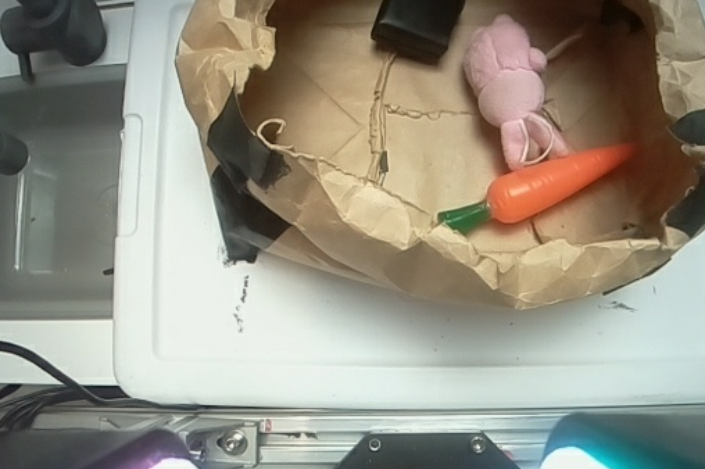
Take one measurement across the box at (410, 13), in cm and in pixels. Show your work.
Physical span: about 4.8 cm
Edges: (382, 2), (453, 30)
Apparent span = sqrt((453 - 382)^2 + (30 - 2)^2) = 76 px
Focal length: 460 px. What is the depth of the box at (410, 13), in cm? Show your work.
Distance from the camera = focal length * physical span / apparent span = 460 * 4.8 / 76 = 29.1 cm
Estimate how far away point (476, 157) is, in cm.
29.1
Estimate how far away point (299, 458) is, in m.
0.279
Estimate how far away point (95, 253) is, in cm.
30.1
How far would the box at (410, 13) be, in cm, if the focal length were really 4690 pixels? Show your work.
Distance from the camera = focal length * physical span / apparent span = 4690 * 4.8 / 76 = 296.2 cm
